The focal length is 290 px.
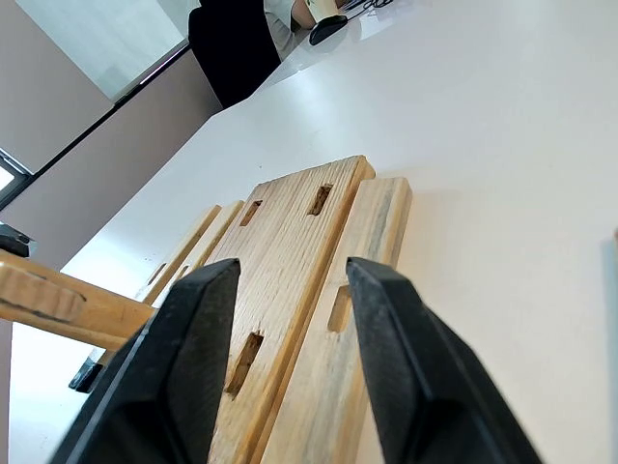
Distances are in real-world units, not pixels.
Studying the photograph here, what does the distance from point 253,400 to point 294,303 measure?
0.163ft

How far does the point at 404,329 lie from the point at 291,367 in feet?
0.297

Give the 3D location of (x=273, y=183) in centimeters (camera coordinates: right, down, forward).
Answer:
(-2.9, -6.0, 27.1)

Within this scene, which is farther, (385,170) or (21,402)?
(21,402)

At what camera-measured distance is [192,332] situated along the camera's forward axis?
6.3 cm

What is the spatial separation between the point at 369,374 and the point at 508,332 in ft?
0.234

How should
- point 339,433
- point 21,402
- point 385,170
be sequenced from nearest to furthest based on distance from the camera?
point 339,433, point 385,170, point 21,402

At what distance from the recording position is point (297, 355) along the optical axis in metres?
0.141

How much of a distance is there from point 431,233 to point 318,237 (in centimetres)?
6.5

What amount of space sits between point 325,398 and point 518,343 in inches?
3.00

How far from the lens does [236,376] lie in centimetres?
14.9

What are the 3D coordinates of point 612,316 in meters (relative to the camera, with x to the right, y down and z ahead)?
(0.106, 0.023, 0.099)

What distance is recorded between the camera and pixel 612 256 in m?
0.109

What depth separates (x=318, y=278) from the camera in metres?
0.167

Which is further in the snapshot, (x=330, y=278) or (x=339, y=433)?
(x=330, y=278)

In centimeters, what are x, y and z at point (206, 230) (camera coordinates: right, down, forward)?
(-10.3, -1.8, 30.6)

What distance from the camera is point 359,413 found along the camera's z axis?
0.385 ft

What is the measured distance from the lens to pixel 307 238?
0.189 meters

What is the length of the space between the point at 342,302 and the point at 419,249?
0.175 ft

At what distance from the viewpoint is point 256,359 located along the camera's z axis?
0.491 feet

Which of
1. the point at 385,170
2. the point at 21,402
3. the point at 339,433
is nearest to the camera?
the point at 339,433

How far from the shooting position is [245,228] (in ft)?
0.811
